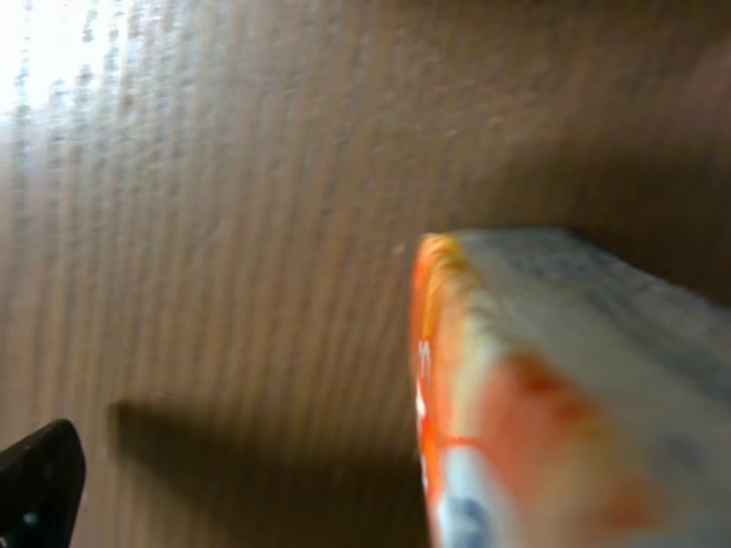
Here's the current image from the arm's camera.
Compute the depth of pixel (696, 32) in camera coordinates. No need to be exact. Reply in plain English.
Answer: 3 inches or so.
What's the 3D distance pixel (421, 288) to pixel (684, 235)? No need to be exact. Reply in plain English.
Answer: Best guess: 2 inches.
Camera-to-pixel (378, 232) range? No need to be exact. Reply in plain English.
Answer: Maybe 4 inches.
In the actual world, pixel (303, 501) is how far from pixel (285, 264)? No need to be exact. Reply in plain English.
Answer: Straight line: 2 inches.
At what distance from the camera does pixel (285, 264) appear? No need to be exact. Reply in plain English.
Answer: Roughly 4 inches from the viewpoint.
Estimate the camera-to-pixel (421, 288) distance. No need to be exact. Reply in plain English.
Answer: Pixel (421, 288) sits about 4 inches away.
